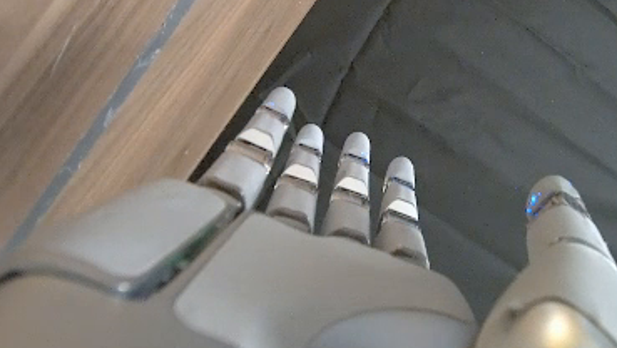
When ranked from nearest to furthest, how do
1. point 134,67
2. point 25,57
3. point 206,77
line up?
point 25,57, point 134,67, point 206,77

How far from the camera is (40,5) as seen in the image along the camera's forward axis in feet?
0.62

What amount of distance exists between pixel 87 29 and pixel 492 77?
47.6 cm

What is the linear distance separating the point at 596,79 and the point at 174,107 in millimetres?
559

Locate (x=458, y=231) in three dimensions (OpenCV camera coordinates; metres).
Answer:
(0.232, 0.082, 0.538)

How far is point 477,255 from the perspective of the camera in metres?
0.54

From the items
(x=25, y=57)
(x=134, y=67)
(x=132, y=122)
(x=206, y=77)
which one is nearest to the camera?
(x=25, y=57)

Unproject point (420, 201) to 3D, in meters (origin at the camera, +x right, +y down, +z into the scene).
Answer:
(0.171, 0.038, 0.538)

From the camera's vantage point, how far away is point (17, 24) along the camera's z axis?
18.7cm

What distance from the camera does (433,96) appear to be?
1.684 feet

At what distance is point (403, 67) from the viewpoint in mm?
513

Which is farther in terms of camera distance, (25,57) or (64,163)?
(64,163)

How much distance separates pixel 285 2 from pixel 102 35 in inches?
9.20

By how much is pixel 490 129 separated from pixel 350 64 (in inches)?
8.89

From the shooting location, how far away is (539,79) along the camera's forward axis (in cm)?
48.7

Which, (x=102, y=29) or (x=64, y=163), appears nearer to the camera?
(x=102, y=29)

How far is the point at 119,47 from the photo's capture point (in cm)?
25.1

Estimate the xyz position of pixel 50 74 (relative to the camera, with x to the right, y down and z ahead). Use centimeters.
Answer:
(-13.0, -4.9, 22.2)

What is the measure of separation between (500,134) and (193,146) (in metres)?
0.42

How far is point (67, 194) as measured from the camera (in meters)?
0.32

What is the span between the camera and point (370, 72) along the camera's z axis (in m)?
0.52

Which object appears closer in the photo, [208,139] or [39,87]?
[39,87]

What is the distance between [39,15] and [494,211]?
0.54 metres
